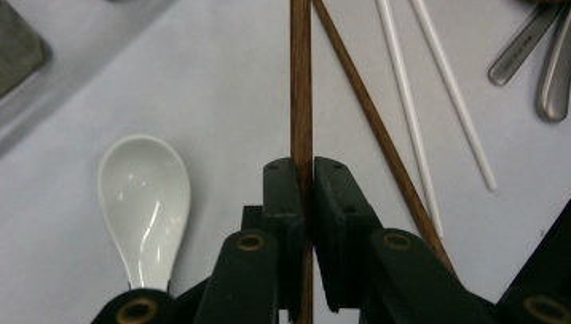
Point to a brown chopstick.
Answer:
[300,67]

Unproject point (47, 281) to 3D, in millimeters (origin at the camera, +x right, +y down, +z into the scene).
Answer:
(-114, 57, 160)

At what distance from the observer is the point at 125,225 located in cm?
16.8

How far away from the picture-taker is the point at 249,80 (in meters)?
0.19

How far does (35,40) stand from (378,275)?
0.623 feet

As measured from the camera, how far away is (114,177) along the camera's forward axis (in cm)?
16.5

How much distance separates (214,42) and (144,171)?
8.1cm

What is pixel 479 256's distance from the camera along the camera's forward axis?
188 mm

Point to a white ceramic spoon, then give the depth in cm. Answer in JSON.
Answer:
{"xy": [144, 203], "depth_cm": 17.2}

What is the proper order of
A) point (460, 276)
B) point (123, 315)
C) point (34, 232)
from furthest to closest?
point (460, 276) → point (34, 232) → point (123, 315)

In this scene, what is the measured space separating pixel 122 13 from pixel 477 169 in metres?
0.22

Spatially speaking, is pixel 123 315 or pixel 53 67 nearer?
pixel 123 315

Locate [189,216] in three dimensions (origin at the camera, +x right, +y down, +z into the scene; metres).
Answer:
(-0.049, 0.028, 0.174)

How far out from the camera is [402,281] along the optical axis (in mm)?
58

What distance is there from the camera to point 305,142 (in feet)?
0.30

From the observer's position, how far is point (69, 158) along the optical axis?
171mm

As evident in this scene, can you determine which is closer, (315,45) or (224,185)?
(224,185)

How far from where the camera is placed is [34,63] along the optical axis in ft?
0.56

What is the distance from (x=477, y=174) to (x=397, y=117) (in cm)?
5.5
